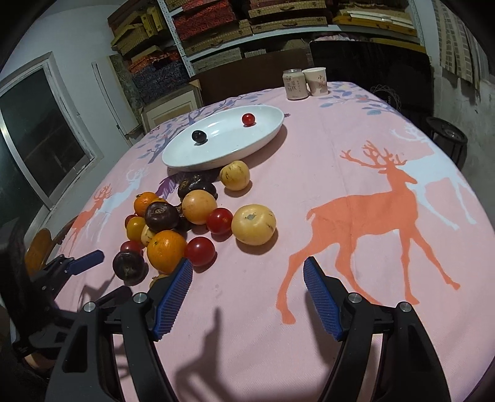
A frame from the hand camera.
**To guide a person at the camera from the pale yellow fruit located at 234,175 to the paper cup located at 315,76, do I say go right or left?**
right

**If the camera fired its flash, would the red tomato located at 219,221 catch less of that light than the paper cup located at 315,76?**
no

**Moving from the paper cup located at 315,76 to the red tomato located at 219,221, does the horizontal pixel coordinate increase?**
no

